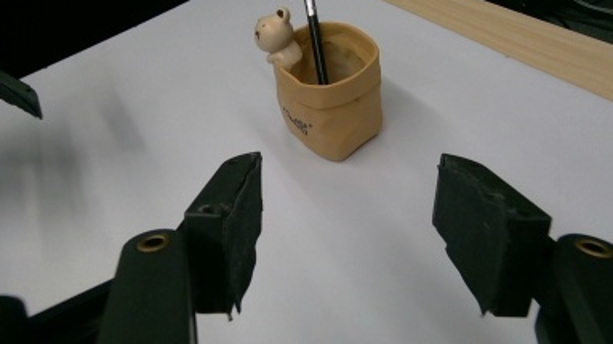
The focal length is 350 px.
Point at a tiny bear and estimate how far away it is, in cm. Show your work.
Position in the image: (274, 31)
Opposite edges: (269, 14), (285, 68)
Size in pixels = √((285 - 269)² + (68 - 14)²) = 56 px
Real size ≈ 3.6 cm
Distance from the camera = focal length × real size / size in pixels = 350 × 3.6 / 56 = 22.5 cm
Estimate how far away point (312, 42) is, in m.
0.257
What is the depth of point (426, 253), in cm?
21.6
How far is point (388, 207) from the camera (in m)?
0.241
